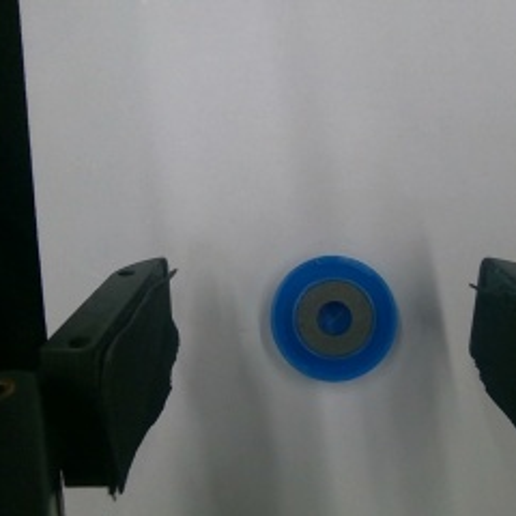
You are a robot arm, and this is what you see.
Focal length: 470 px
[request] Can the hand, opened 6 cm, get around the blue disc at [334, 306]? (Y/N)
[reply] Y.
